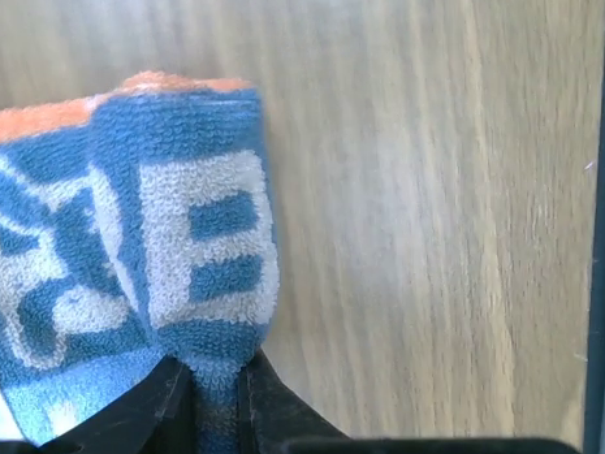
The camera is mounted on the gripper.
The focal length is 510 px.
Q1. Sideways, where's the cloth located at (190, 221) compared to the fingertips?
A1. left 5 mm

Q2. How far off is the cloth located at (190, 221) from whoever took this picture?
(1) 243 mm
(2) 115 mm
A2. 2

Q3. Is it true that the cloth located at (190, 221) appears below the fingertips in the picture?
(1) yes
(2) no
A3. 2

